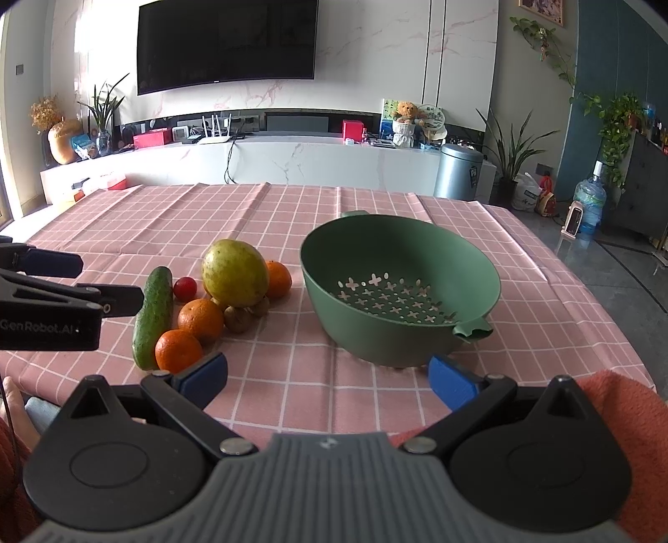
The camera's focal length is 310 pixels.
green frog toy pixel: Not visible.
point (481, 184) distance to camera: 1.76 meters.
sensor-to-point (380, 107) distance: 1.76 meters.
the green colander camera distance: 0.29 meters.
